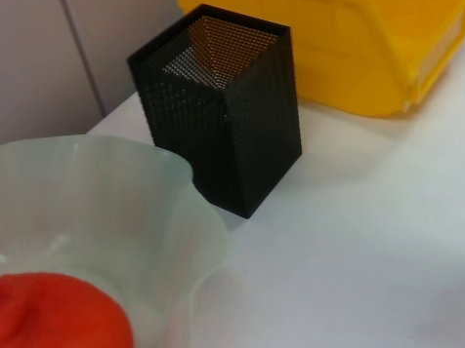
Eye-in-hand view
From the lens, the pen holder is about 13.1 in away.
The pen holder is approximately 4.9 in in width.
